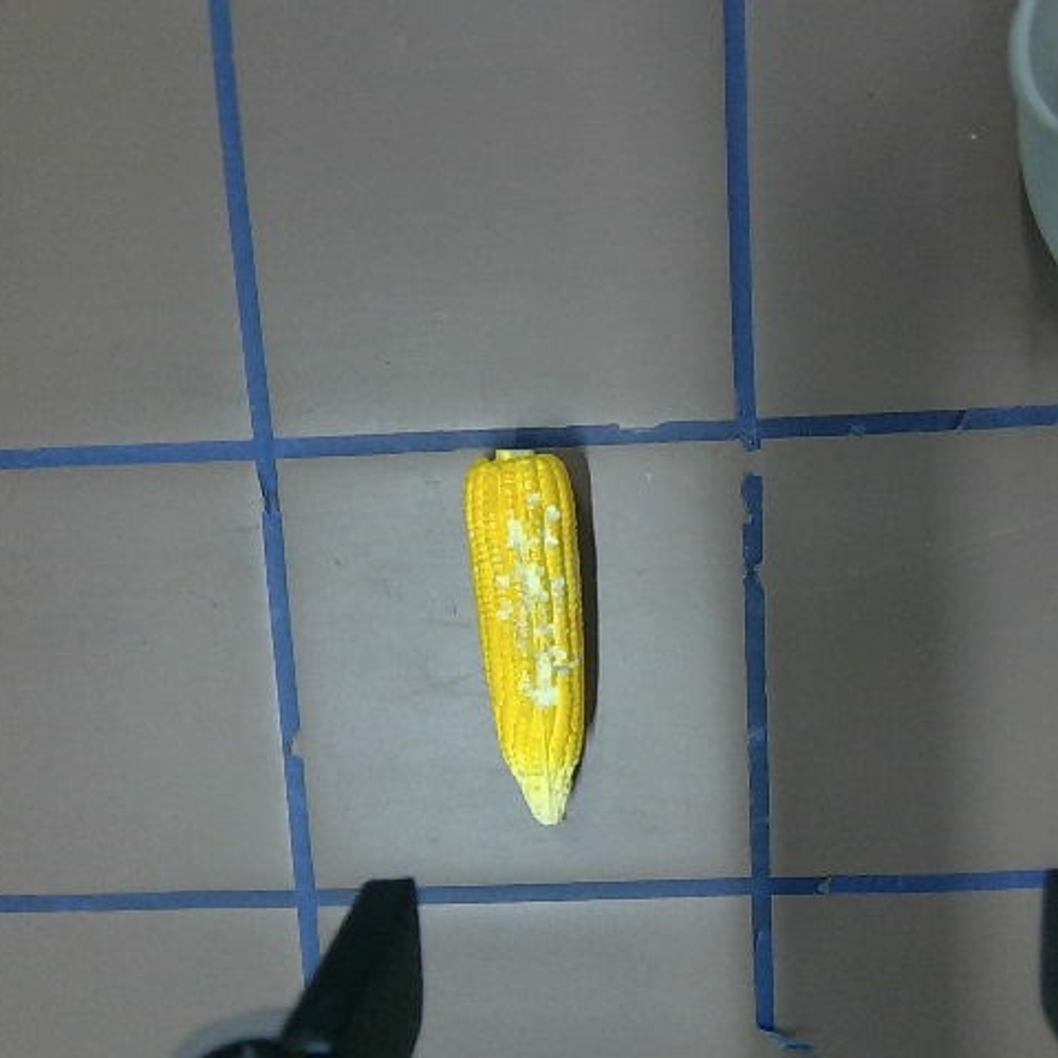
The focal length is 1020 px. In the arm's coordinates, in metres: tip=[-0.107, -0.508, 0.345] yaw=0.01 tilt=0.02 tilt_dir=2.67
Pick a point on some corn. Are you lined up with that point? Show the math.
Corn: pixel (521, 527)
Spot straight below the gripper: (686, 576)
Gap right in the image ≈ -0.075 m
Gap up in the image ≈ 0.031 m
Image right, in the arm's axes = (cos(yaw), sin(yaw)) = (cos(0.01), sin(0.01)) = (1.000, 0.010)
Image up, in the arm's axes = (-sin(yaw), cos(yaw)) = (-0.010, 1.000)
Move = gap right × image right + gap up × image up = -0.075 × (1.000, 0.010) + 0.031 × (-0.010, 1.000) = (-0.075, 0.030) m
Goal = tip + move = (-0.107, -0.508) + (-0.075, 0.030) = (-0.182, -0.478) m
Distance to move = √((-0.075)² + 0.030²) = 0.081 m
Lined up (within 0.02 m)? 0.081 ≥ 0.02, so no
